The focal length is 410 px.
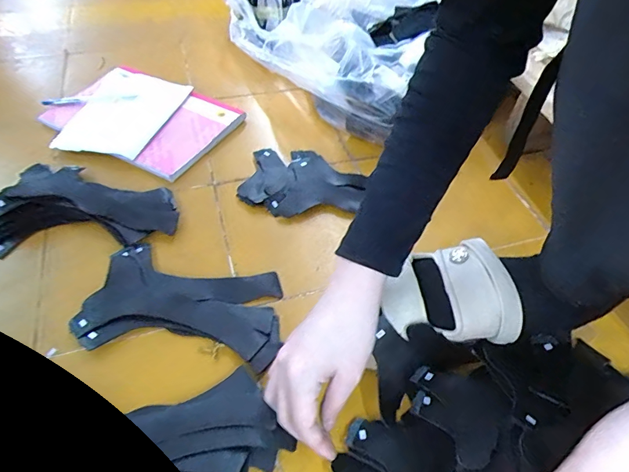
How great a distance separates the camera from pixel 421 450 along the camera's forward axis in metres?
0.35

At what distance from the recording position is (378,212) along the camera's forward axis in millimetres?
344

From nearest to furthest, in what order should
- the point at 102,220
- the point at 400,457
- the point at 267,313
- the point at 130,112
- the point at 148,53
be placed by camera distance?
the point at 400,457 < the point at 267,313 < the point at 102,220 < the point at 130,112 < the point at 148,53

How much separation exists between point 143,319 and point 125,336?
0.077 ft

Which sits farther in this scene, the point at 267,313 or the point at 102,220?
the point at 102,220

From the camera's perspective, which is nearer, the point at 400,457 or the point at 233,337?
the point at 400,457

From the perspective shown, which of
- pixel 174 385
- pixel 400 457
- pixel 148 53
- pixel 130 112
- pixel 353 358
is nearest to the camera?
pixel 353 358

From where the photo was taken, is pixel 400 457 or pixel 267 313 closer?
pixel 400 457

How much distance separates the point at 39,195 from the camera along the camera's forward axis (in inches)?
19.60

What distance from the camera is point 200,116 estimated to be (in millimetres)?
625

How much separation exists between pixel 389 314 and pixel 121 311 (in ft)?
0.89

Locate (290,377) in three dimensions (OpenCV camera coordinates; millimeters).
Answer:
(-17, 104, 300)

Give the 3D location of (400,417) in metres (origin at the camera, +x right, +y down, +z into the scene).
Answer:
(0.079, 0.168, 0.371)

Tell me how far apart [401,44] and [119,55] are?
1.682ft

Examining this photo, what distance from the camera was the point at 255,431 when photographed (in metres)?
0.35

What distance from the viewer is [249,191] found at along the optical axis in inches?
21.08

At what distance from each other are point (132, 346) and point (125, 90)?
17.54 inches

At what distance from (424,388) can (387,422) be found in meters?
0.05

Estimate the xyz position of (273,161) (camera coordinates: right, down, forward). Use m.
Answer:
(-0.056, -0.103, 0.575)

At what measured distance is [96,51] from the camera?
803mm

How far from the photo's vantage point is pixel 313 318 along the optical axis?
33.0 centimetres

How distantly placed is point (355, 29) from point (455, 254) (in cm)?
37.7

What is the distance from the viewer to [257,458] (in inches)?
13.30
